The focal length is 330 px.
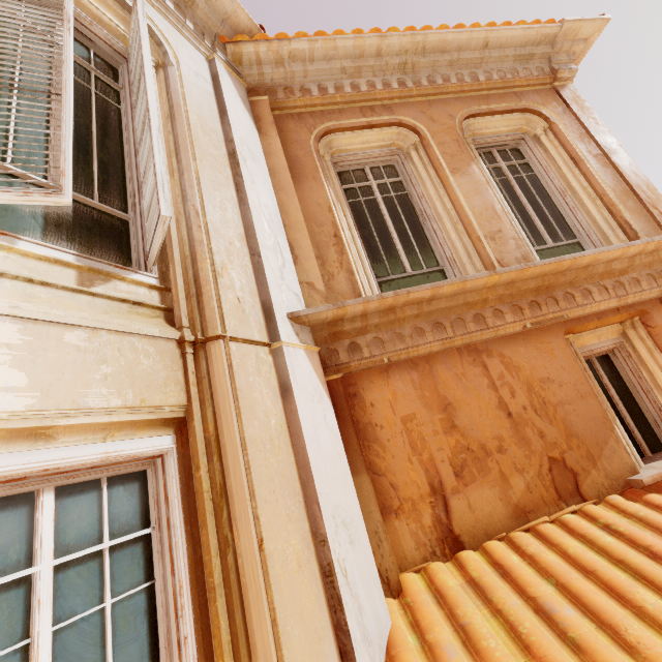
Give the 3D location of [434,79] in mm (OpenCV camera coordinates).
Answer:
(1600, -3876, 5094)

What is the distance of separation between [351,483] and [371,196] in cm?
390

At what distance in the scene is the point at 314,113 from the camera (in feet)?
15.6

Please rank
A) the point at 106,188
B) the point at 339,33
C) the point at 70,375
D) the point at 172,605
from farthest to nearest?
the point at 339,33, the point at 106,188, the point at 172,605, the point at 70,375

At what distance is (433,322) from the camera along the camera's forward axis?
358 centimetres

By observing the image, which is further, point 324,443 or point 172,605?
point 324,443

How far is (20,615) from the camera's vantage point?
1.39 meters

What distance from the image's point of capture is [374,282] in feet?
13.0

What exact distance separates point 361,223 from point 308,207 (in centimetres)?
89

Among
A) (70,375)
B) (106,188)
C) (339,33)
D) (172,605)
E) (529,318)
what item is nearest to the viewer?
(70,375)

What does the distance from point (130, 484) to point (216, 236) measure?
1904mm

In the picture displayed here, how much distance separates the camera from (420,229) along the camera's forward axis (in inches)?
185

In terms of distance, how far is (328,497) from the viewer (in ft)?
7.95

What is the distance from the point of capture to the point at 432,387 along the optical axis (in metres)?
3.48

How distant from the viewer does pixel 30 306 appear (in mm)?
1623

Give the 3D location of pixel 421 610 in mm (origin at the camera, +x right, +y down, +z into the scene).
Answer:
(672, 2077, 2457)

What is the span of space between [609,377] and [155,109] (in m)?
5.61

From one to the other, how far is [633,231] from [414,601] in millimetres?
5208

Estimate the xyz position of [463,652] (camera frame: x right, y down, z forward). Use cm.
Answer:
(86, 209, 215)

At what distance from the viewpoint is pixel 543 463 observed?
3.28 meters

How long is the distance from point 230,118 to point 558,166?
483cm

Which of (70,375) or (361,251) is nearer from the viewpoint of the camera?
(70,375)
